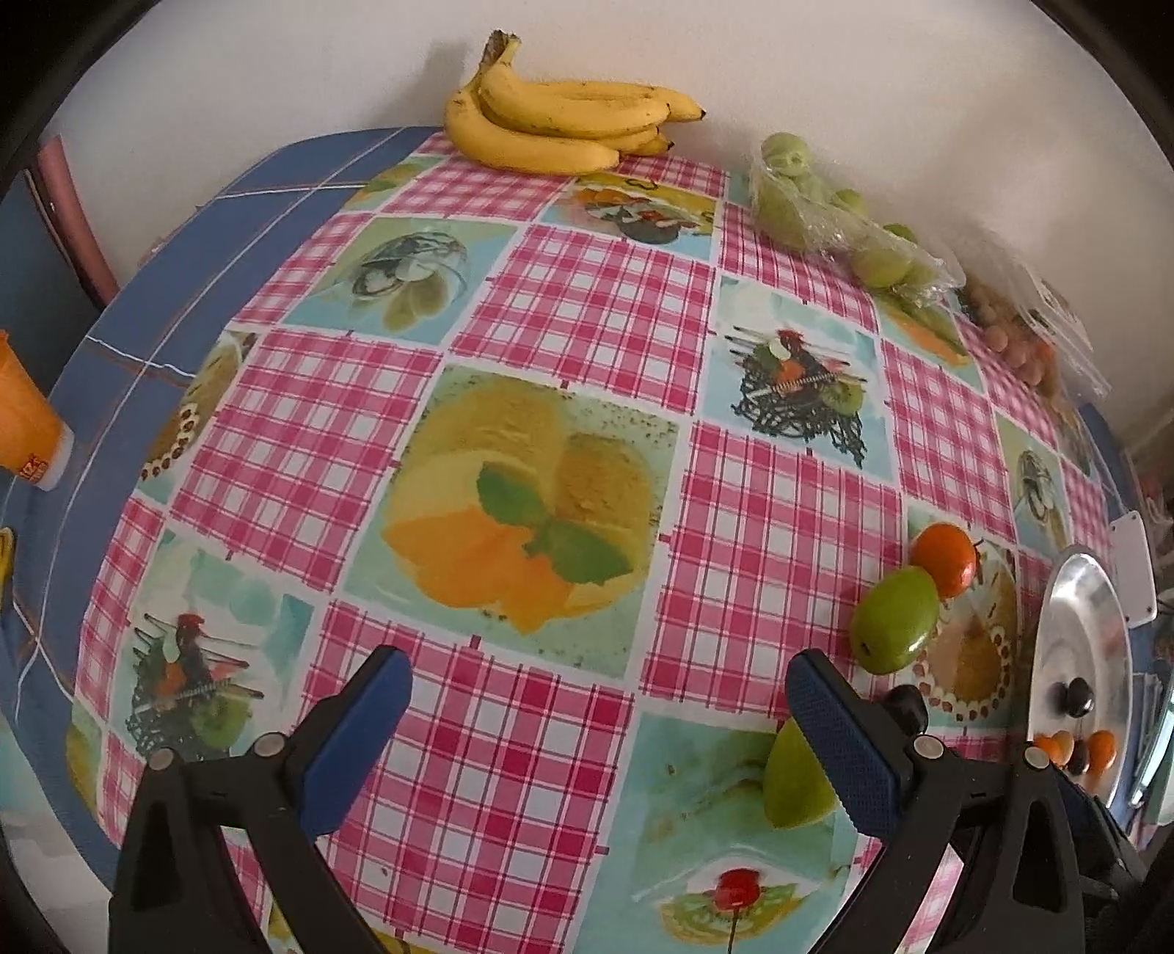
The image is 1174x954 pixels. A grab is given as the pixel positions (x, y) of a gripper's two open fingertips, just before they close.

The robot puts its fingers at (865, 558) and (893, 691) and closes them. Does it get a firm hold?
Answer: Yes

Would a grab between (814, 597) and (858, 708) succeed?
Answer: No

